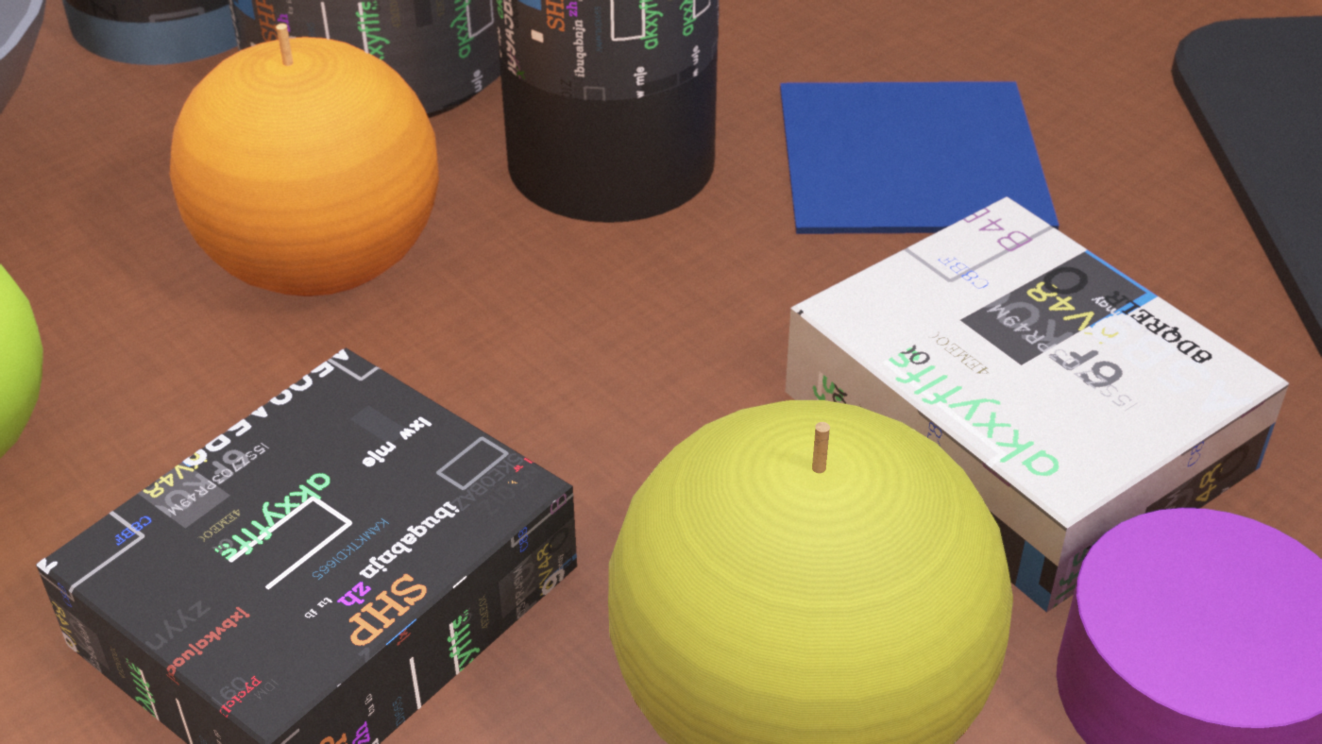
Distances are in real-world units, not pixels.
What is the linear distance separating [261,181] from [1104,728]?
0.740 ft

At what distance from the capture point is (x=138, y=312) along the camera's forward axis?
432mm

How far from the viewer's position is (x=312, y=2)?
460mm

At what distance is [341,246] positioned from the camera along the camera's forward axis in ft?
1.329

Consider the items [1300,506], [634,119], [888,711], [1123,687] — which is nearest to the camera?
[888,711]

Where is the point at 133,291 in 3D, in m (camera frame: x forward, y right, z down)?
(0.439, -0.139, -0.021)

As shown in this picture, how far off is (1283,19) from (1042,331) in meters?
0.201

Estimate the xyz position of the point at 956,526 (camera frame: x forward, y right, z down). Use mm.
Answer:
(293, 52, 27)

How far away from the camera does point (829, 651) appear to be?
27.9cm

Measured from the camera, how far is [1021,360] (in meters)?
0.375

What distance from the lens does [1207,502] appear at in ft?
1.248

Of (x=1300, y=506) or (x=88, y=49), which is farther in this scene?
(x=88, y=49)

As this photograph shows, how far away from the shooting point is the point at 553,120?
1.447 feet

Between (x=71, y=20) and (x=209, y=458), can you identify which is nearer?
(x=209, y=458)

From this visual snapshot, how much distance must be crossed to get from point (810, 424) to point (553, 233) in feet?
0.558

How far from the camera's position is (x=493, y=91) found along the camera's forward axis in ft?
1.668

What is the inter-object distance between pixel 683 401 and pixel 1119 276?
109 millimetres
